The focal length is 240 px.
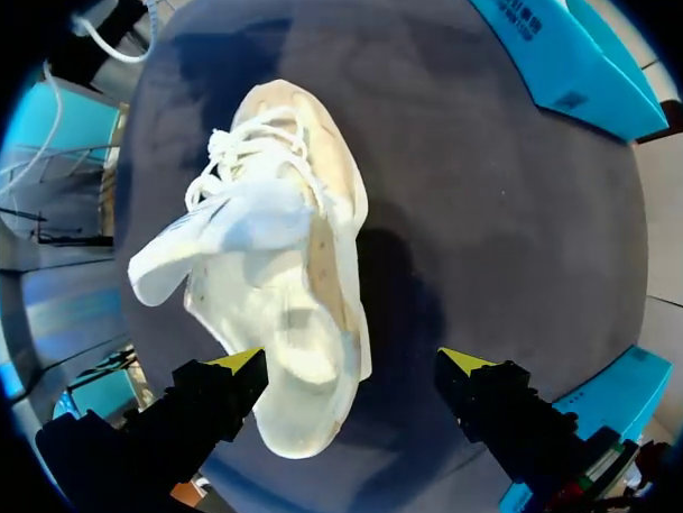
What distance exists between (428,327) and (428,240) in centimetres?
8.2

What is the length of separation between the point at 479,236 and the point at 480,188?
4.8 cm

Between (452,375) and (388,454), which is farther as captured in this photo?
(388,454)

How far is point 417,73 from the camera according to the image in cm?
19.2

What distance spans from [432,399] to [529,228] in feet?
0.694

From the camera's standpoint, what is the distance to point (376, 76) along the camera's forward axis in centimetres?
19.8

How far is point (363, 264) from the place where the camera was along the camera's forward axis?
0.692 feet

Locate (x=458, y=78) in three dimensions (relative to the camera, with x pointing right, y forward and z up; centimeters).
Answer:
(12.8, 18.6, 20.5)

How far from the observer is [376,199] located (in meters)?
0.205

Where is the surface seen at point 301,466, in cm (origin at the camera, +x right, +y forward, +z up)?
(-6.3, 23.6, -29.9)

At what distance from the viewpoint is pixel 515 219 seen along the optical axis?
0.190m

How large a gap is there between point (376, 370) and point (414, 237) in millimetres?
136

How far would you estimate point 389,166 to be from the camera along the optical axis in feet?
0.666

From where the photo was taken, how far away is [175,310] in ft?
0.790

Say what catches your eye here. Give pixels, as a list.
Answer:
- shoe [280, 282]

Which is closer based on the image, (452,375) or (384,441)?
(452,375)

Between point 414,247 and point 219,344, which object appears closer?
point 414,247

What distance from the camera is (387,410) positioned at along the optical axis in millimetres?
216
